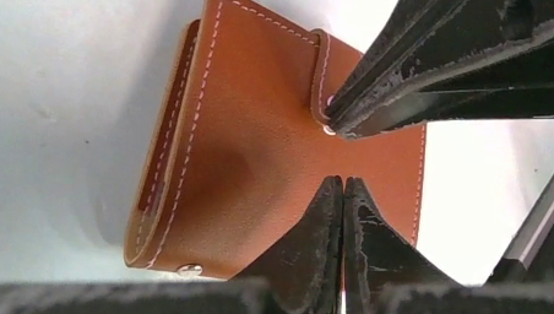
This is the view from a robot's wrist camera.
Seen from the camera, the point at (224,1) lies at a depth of 15.0 cm.
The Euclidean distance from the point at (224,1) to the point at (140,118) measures 4.0 cm.
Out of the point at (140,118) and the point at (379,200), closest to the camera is the point at (140,118).
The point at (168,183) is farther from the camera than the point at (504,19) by 4.8 cm.
